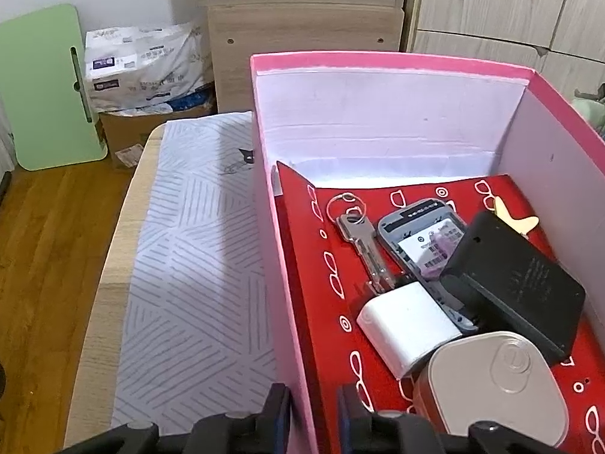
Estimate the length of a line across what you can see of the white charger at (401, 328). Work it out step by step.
Actual size ~ 4.5 cm
Edges: (374, 348), (436, 303)
Apparent size = sqrt((436 - 374)**2 + (348 - 303)**2) = 77 px
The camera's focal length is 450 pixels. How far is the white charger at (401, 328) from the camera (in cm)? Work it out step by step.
Distance = focal length * actual size / apparent size = 450 * 4.5 / 77 = 26.3 cm
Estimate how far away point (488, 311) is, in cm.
24.7
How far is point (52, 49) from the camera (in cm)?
109.8
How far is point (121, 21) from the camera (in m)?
1.11
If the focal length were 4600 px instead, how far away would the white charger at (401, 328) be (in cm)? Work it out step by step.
Distance = focal length * actual size / apparent size = 4600 * 4.5 / 77 = 268.8 cm
